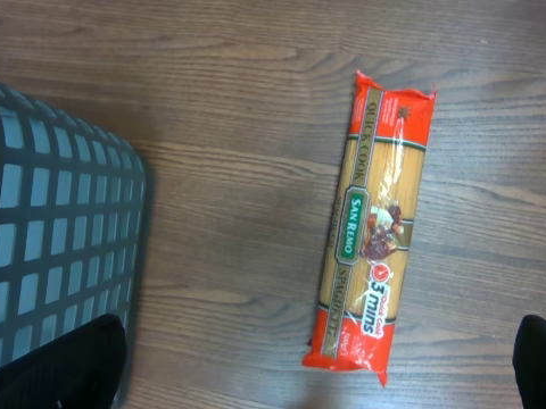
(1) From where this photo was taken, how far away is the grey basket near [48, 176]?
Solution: 246 mm
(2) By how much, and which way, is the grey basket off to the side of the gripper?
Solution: Left: 179 mm
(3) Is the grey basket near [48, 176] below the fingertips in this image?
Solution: No
